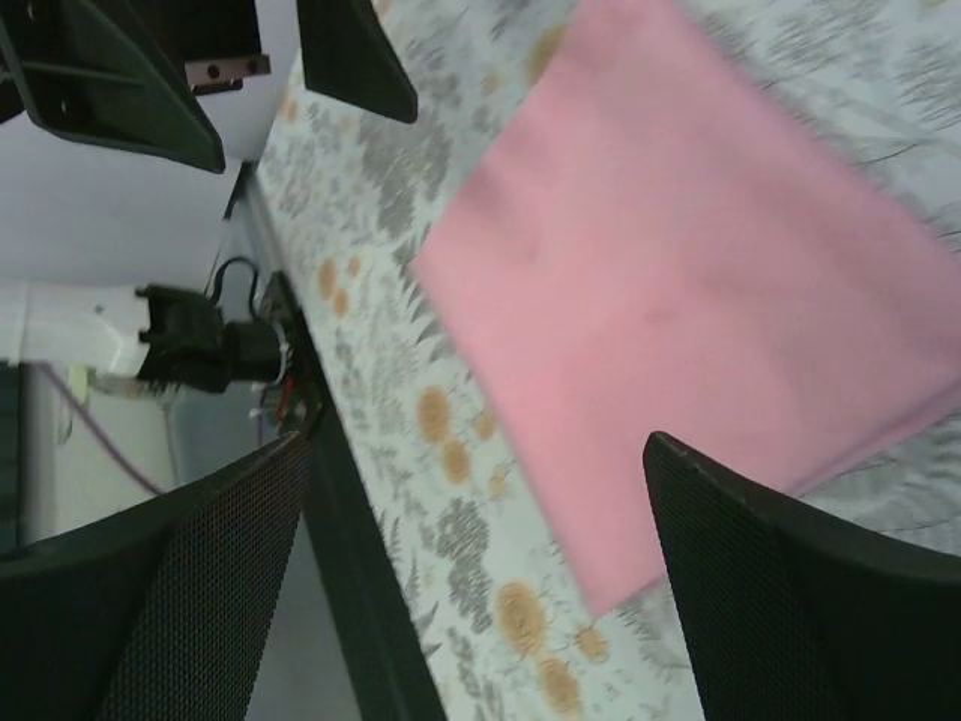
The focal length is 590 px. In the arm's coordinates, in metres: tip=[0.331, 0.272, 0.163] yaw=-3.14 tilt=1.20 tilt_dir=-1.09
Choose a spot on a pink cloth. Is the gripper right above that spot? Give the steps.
Pink cloth: pixel (655, 259)
Going straight down, the gripper lands at: (754, 436)
Gap right in the picture ~ -0.042 m
Gap up in the picture ~ 0.084 m
Picture right, in the arm's axes = (cos(yaw), sin(yaw)) = (cos(-3.14), sin(-3.14)) = (-1.000, -0.002)
Picture up, in the arm's axes = (-sin(yaw), cos(yaw)) = (0.002, -1.000)
Move = gap right * picture right + gap up * picture up = -0.042 * (-1.000, -0.002) + 0.084 * (0.002, -1.000) = (0.042, -0.084) m
New position = tip + move = (0.331, 0.272) + (0.042, -0.084) = (0.373, 0.188) m
Length of the move = sqrt(0.042**2 + (-0.084)**2) = 0.094 m
Lined up (within 0.02 m)? 0.094 >= 0.02, so no
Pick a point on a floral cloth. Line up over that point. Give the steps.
Floral cloth: pixel (355, 184)
Going straight down, the gripper lands at: (754, 436)
Gap right in the picture ~ -0.344 m
Gap up in the picture ~ 0.219 m
Picture right, in the arm's axes = (cos(yaw), sin(yaw)) = (cos(-3.14), sin(-3.14)) = (-1.000, -0.002)
Picture up, in the arm's axes = (-sin(yaw), cos(yaw)) = (0.002, -1.000)
Move = gap right * picture right + gap up * picture up = -0.344 * (-1.000, -0.002) + 0.219 * (0.002, -1.000) = (0.344, -0.218) m
New position = tip + move = (0.331, 0.272) + (0.344, -0.218) = (0.675, 0.054) m
Length of the move = sqrt(0.344**2 + (-0.218)**2) = 0.407 m
Lined up to begin with (within 0.02 m)? 0.407 >= 0.02, so no
